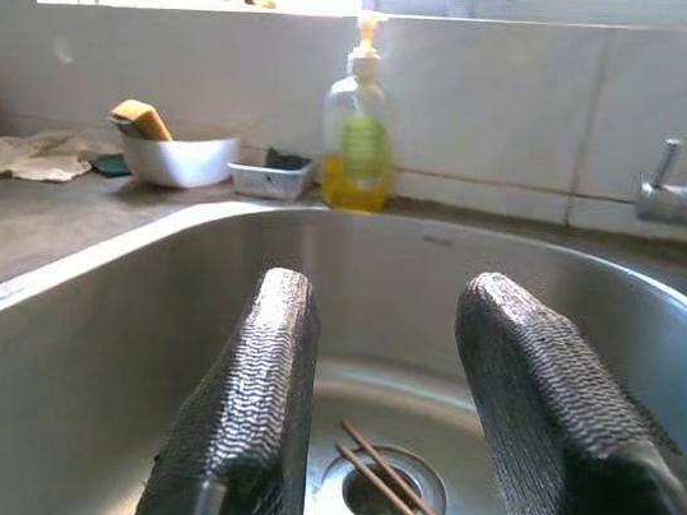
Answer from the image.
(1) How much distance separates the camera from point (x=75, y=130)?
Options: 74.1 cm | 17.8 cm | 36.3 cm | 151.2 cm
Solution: 74.1 cm
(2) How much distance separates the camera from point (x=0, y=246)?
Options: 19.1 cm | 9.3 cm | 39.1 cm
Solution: 39.1 cm
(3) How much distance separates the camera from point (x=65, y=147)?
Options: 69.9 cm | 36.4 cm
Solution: 69.9 cm
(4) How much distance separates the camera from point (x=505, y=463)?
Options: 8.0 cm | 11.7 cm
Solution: 8.0 cm
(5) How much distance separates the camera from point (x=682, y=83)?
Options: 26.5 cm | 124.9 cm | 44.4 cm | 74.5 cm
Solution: 44.4 cm
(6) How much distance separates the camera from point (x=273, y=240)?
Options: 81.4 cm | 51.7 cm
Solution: 51.7 cm
